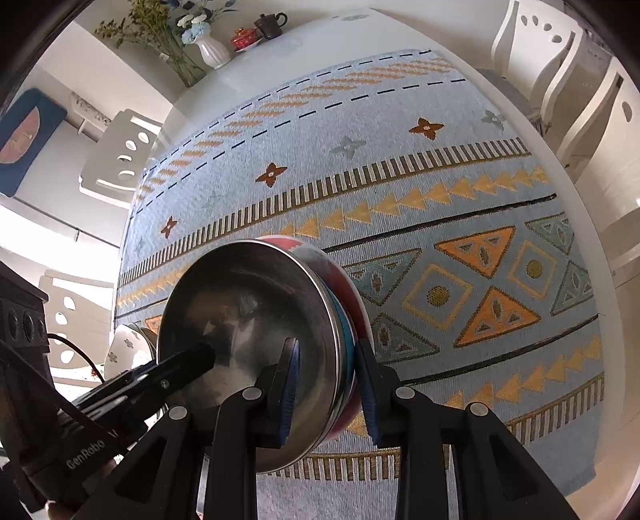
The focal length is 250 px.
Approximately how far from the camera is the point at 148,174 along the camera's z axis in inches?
17.71

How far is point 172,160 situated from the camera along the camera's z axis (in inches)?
16.35

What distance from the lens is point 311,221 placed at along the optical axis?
24.7 cm

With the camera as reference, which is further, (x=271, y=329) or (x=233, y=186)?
(x=233, y=186)

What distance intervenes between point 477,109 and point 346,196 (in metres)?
0.23

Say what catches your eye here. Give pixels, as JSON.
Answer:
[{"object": "white table", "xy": [312, 44]}]

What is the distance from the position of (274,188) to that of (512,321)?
11.29 inches

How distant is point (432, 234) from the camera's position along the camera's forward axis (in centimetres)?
20.2

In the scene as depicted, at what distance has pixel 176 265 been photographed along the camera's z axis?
12.16 inches

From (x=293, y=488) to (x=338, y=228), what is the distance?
0.27 m

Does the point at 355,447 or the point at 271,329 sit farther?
the point at 355,447

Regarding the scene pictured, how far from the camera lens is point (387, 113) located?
254 mm

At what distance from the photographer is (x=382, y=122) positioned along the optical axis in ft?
0.83

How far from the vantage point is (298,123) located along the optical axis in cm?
30.0

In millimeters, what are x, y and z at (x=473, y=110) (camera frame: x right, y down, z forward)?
(195, -225, 214)

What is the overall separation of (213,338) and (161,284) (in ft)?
0.78

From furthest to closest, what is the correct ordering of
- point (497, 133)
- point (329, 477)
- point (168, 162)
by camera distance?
point (168, 162) → point (497, 133) → point (329, 477)

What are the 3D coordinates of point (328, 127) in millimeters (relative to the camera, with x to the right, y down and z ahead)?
(7, -208, 279)
